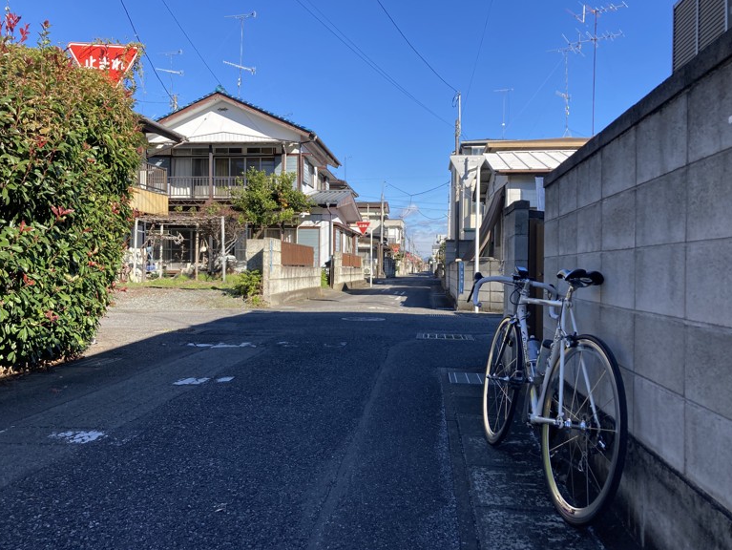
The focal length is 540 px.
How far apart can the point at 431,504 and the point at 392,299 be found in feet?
58.5

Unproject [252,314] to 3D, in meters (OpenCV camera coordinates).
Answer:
(-2.83, 0.99, 13.34)

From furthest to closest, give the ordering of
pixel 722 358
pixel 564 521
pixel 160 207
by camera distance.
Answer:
pixel 160 207, pixel 564 521, pixel 722 358

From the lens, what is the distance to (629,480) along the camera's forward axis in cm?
272

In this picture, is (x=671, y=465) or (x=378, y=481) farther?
(x=378, y=481)

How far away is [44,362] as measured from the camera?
6516 mm

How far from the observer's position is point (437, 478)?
3452 mm

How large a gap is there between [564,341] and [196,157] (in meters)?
25.3

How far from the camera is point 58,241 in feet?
18.8

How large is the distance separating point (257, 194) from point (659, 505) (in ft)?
66.7

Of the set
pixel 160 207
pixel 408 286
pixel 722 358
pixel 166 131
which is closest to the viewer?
pixel 722 358

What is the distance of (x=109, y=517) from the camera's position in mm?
2818

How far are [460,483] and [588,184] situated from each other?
2136 millimetres

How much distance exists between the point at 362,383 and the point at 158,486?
3113 millimetres

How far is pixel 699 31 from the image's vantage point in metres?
4.76

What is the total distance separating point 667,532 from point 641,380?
2.18 ft

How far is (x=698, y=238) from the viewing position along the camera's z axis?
2127mm

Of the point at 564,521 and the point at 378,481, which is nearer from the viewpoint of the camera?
the point at 564,521

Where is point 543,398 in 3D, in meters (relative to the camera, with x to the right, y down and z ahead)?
(1.04, 0.72, 3.14)

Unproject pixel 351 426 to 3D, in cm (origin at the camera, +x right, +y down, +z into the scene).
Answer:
(-12, 127, 450)

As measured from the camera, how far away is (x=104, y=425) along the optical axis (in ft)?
14.4

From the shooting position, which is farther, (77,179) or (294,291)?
(294,291)

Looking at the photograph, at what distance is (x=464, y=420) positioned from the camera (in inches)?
186
